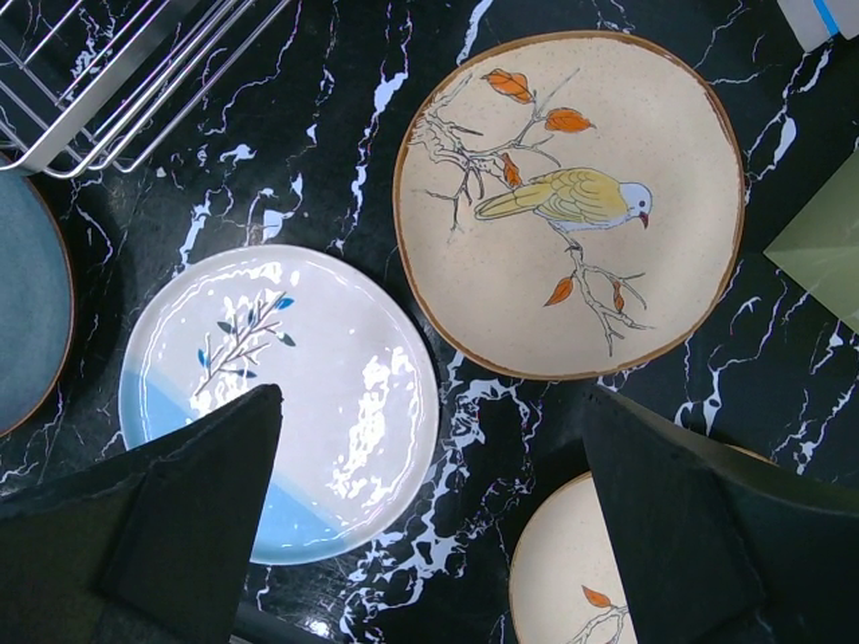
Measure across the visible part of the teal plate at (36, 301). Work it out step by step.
Physical span ~ 13.3 cm
Edges: (36, 193), (36, 408)
Span in pixels = 408 - 193 = 215 px
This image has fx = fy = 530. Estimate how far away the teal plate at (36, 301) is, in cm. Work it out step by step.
Distance from the camera = focal length * physical span / span in pixels = 530 * 13.3 / 215 = 32.8 cm
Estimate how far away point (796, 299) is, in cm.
32.2
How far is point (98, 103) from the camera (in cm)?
33.1
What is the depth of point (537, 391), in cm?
33.8
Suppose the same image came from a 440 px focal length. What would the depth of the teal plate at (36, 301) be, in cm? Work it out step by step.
Distance from the camera = focal length * physical span / span in pixels = 440 * 13.3 / 215 = 27.2 cm
